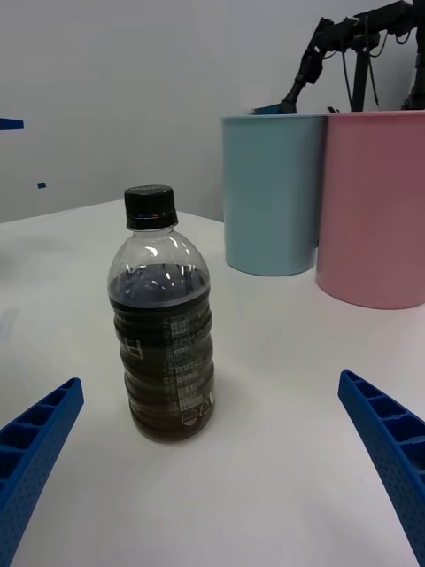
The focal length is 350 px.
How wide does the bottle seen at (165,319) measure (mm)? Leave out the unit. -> 64
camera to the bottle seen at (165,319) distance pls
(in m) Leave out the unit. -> 0.215
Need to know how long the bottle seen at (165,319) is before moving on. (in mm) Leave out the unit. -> 182
